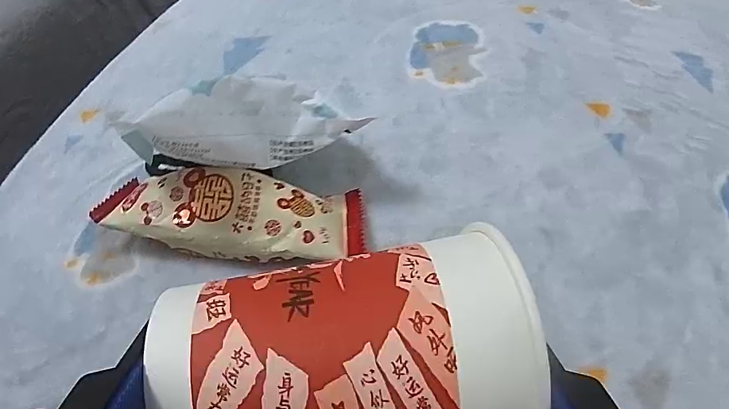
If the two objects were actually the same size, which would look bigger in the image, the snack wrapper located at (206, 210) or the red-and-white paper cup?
the red-and-white paper cup
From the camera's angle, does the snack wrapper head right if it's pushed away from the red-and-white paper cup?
no
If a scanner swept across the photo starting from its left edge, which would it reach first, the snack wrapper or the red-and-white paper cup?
the snack wrapper
